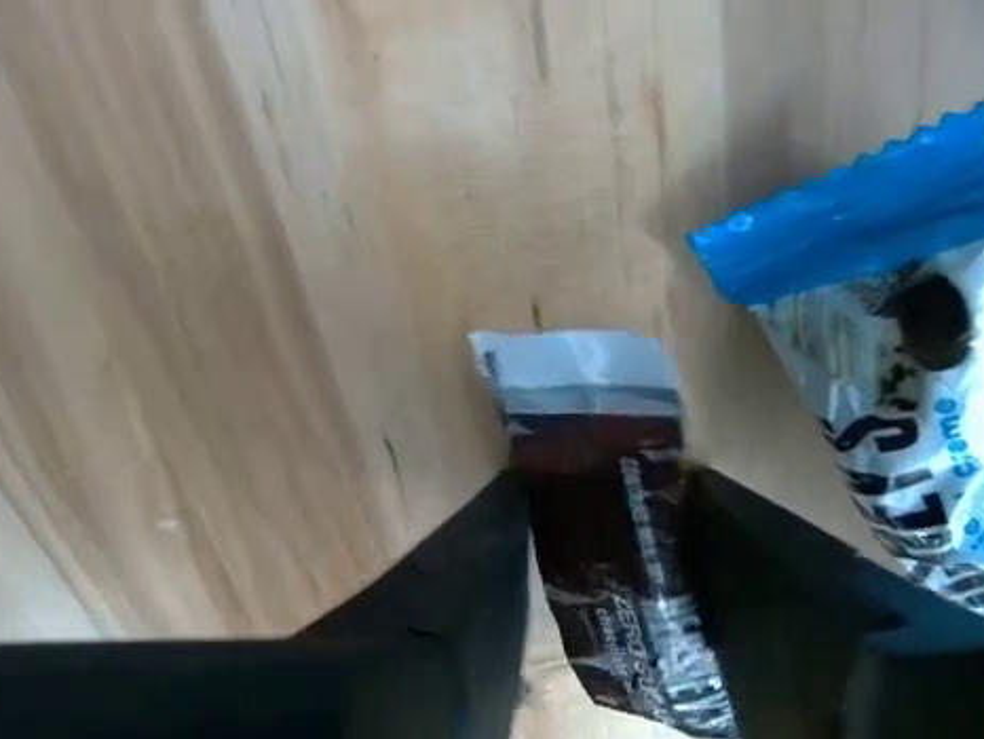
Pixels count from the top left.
1. Before approaching the blue-and-white candy at (x=923, y=402), how far must I move horizontally and vertically to be lined up?
right: 3.0 centimeters, then up: 2.7 centimeters
2. Before approaching the dark brown candy at (x=596, y=476), how far must I move horizontally and vertically to be lined up?
left: 0.5 centimeters, then up: 1.1 centimeters
